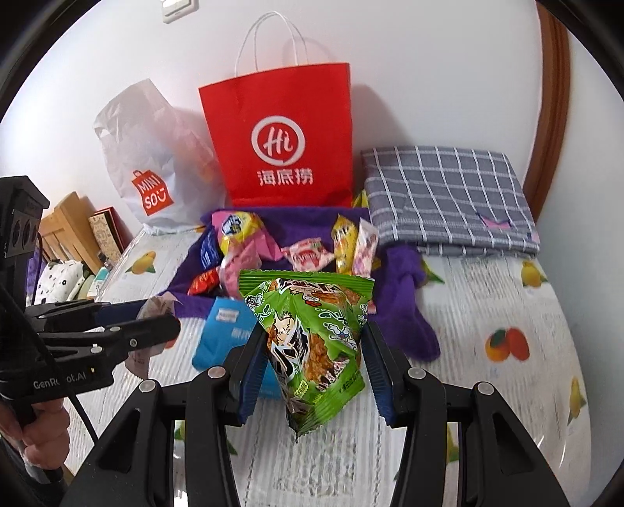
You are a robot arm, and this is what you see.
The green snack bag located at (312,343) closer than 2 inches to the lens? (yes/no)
no

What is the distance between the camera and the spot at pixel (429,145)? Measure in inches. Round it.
16 inches

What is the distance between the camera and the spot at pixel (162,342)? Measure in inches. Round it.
5 inches

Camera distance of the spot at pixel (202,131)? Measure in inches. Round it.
17 inches

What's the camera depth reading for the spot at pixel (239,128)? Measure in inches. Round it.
12 inches

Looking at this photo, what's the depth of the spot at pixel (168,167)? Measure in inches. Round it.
13 inches

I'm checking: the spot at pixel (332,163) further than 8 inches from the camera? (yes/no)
yes

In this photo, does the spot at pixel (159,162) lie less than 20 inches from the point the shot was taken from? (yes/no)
yes

